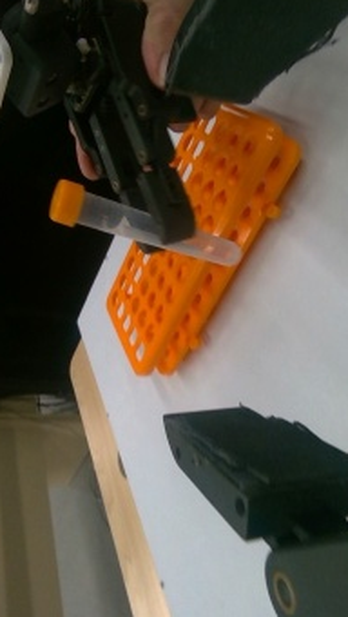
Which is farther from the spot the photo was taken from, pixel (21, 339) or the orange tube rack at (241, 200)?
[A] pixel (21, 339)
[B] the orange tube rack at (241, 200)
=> A
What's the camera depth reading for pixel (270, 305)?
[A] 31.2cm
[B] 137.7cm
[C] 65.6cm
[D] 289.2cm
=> A
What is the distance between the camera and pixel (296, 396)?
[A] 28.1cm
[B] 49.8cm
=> A
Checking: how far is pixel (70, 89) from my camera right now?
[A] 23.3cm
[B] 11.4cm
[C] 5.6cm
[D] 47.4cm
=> A
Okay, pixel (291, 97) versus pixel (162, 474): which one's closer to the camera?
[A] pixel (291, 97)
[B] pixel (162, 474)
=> A
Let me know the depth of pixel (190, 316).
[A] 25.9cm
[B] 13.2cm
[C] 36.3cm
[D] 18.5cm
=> C
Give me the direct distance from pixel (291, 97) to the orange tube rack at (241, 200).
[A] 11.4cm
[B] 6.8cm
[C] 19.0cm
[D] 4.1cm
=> A
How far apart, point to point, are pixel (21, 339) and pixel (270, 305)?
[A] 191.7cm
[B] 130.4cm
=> B
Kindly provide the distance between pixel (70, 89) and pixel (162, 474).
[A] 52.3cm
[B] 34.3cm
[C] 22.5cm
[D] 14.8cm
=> B
